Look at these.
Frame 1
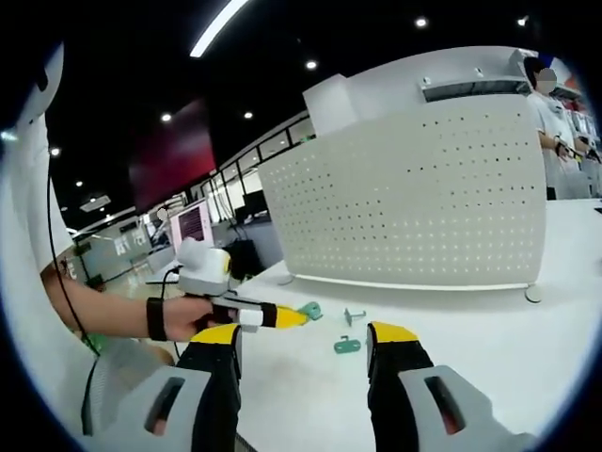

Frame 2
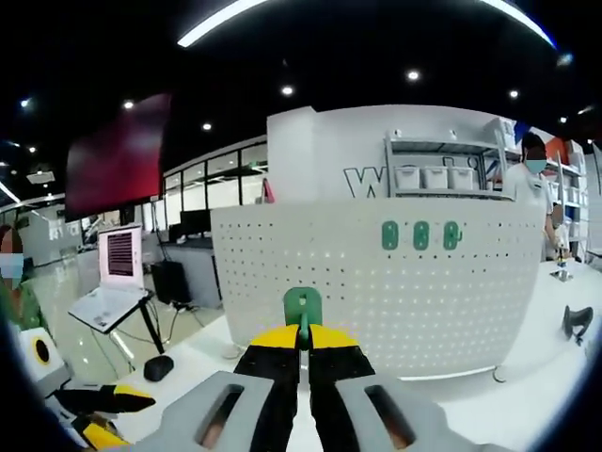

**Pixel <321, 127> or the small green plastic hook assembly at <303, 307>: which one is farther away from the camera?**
The more distant is pixel <321, 127>.

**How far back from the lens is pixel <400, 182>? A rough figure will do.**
Approximately 191 centimetres.

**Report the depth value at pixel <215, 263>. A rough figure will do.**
Its depth is about 201 centimetres.

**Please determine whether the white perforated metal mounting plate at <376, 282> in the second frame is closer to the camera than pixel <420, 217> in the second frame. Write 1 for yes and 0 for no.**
0

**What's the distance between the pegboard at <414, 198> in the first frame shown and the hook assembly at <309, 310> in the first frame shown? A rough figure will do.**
About 27 centimetres apart.

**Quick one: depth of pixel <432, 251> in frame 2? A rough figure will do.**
It's 26 centimetres away.

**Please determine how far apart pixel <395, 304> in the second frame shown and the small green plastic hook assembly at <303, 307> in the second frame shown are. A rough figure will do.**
They're about 24 centimetres apart.

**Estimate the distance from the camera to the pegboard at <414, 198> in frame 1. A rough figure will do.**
About 33 centimetres from the camera.

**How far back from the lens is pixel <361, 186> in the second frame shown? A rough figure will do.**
254 centimetres from the camera.

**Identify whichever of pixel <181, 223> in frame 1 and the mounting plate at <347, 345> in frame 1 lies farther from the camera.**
Pixel <181, 223> in frame 1 is the more distant one.

